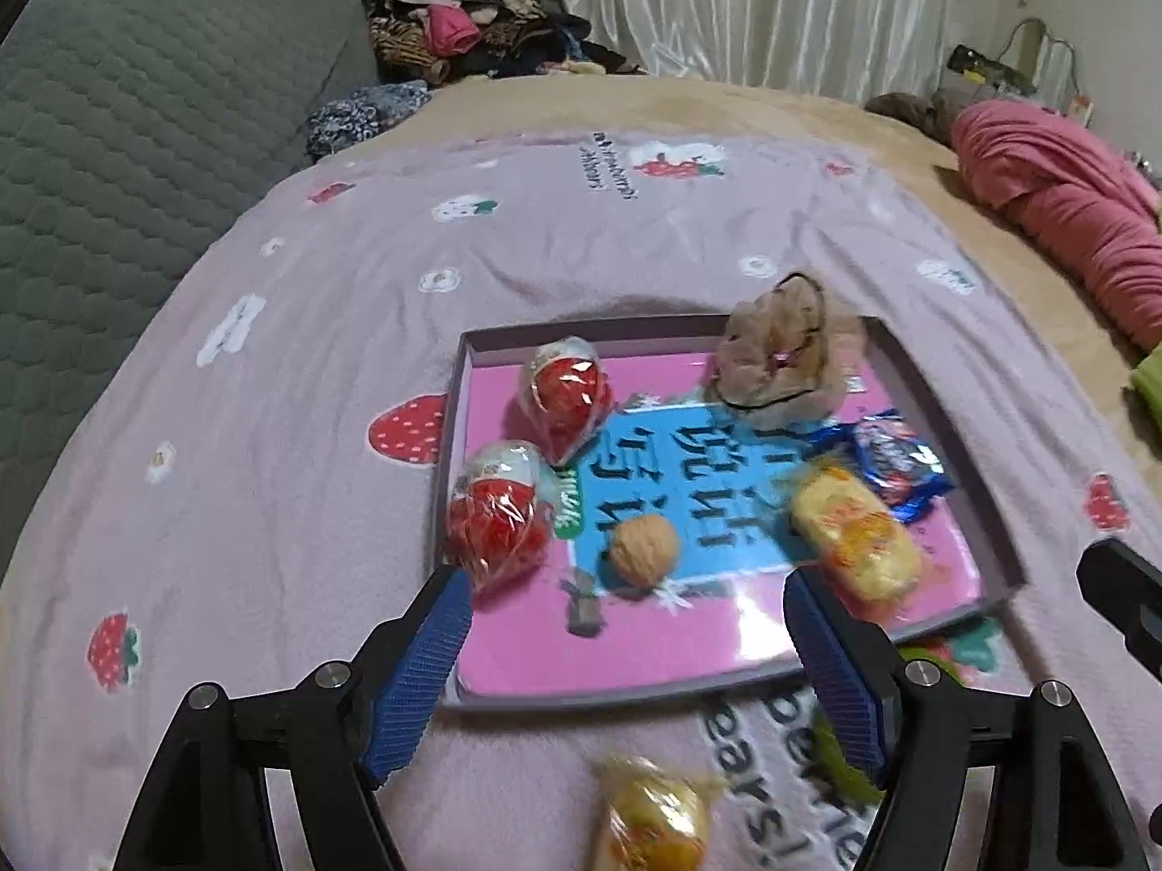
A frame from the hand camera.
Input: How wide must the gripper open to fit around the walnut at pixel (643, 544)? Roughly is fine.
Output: My estimate is 33 millimetres.
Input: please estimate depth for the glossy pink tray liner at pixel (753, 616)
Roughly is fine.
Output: The camera is 229 millimetres from the glossy pink tray liner at pixel (753, 616).
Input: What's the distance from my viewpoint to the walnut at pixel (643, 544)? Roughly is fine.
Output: I'd estimate 223 millimetres.
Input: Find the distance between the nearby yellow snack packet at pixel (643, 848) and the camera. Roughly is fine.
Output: Its depth is about 139 millimetres.
